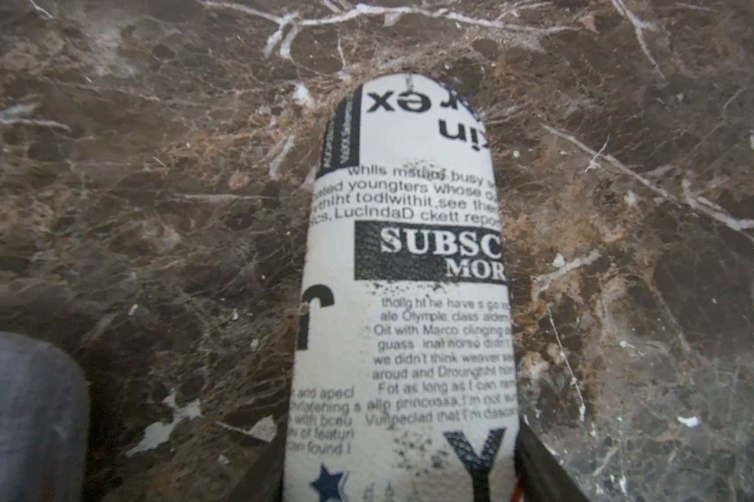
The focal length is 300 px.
Question: In the robot's wrist image, does the tool tip move up or down to aim at the white label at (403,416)?
Answer: up

